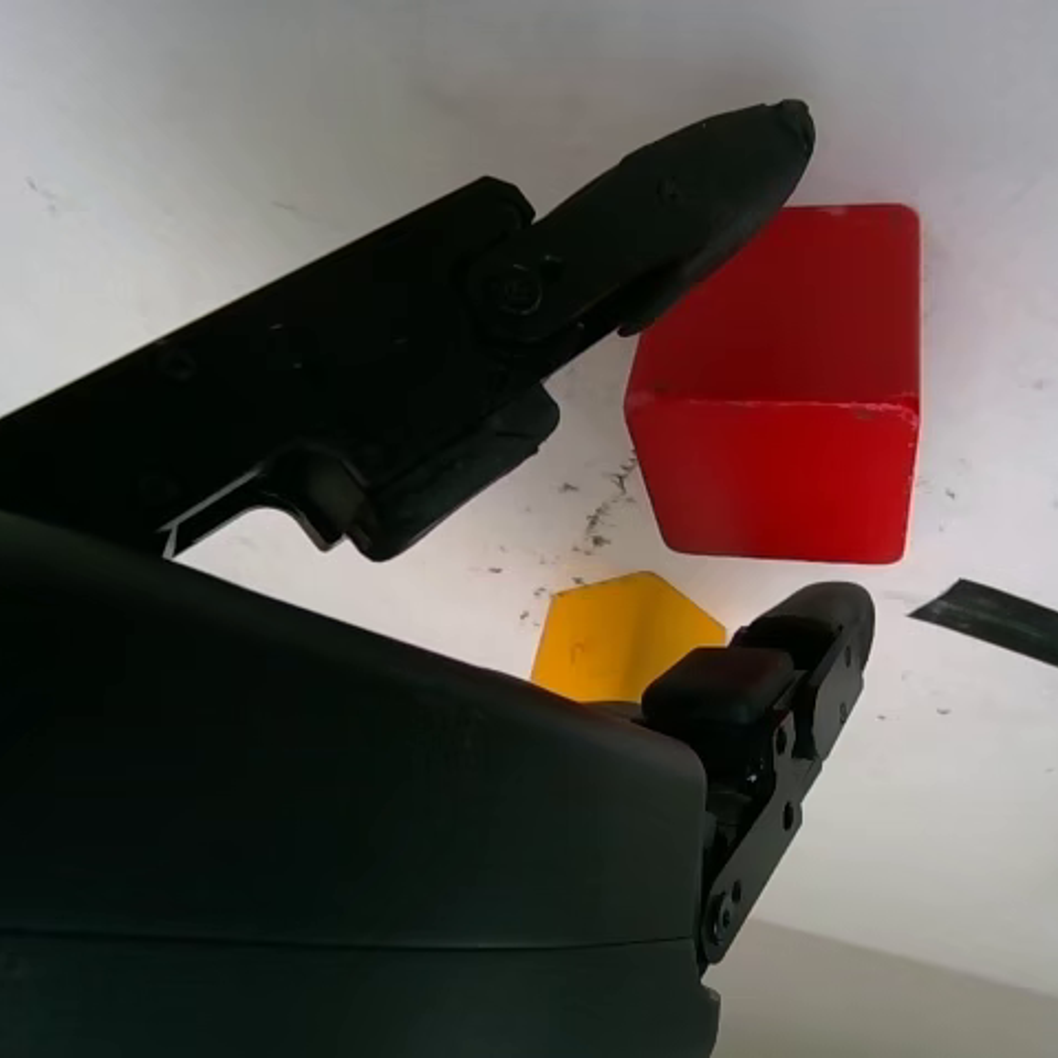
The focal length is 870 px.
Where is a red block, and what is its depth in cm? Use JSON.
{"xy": [783, 375], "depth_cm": 14.2}
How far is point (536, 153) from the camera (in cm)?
16.4
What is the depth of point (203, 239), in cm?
20.1
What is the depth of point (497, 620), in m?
0.349
